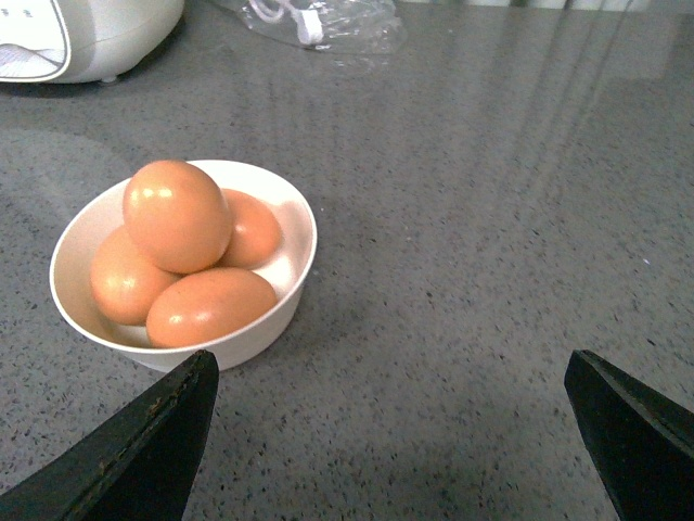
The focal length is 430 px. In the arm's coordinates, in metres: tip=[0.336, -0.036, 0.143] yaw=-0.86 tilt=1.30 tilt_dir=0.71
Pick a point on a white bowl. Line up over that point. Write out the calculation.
White bowl: at (273, 317)
Going straight down, the gripper lands at: (363, 499)
Error right in the image ~ -0.038 m
Error up in the image ~ 0.057 m
Image right, in the arm's axes = (cos(yaw), sin(yaw)) = (cos(-0.86), sin(-0.86)) = (0.652, -0.758)
Image up, in the arm's axes = (-sin(yaw), cos(yaw)) = (0.758, 0.652)
Move = error right * image right + error up * image up = -0.038 * (0.652, -0.758) + 0.057 * (0.758, 0.652) = (0.018, 0.066) m
Goal = tip + move = (0.336, -0.036) + (0.018, 0.066) = (0.354, 0.030) m
Distance to move = sqrt(0.018**2 + 0.066**2) = 0.068 m
Lined up to begin with (within 0.02 m)? 0.068 >= 0.02, so no
